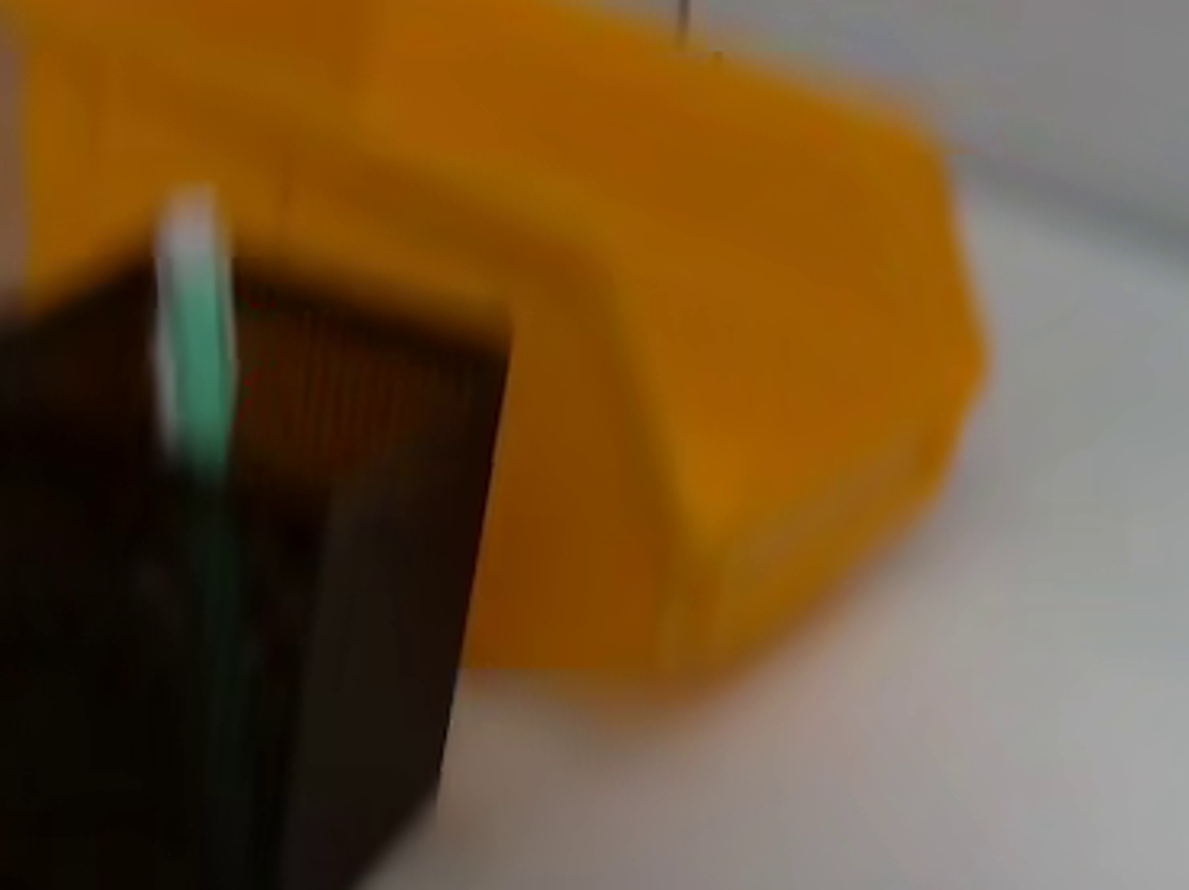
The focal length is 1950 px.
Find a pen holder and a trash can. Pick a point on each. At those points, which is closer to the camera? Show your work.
Pen holder: at (204, 634), depth ~ 33.5 cm
Trash can: at (621, 345), depth ~ 41.3 cm
Depths: 33.5 < 41.3
Closer to the camera: pen holder
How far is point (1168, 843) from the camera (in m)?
0.475
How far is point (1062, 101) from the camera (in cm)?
82.4
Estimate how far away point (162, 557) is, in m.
0.332
